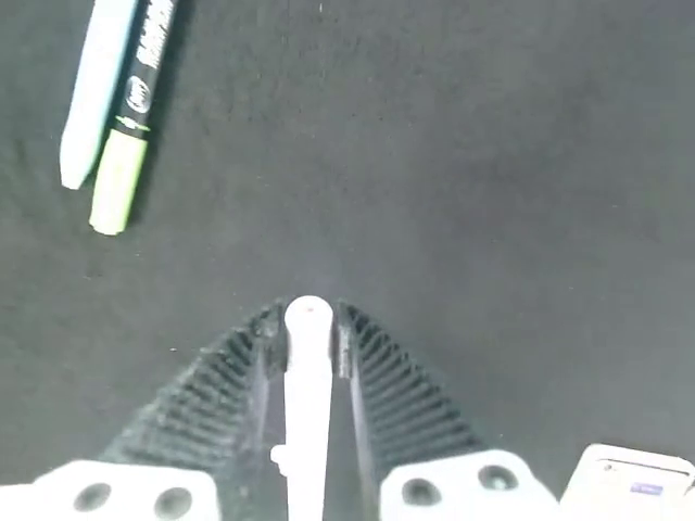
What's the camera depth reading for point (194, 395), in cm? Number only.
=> 9.5
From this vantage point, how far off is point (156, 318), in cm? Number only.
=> 22.0
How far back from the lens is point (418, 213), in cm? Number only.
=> 22.4
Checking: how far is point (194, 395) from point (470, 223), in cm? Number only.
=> 16.6
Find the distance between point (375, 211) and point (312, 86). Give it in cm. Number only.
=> 6.0
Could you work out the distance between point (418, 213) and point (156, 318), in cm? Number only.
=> 12.7
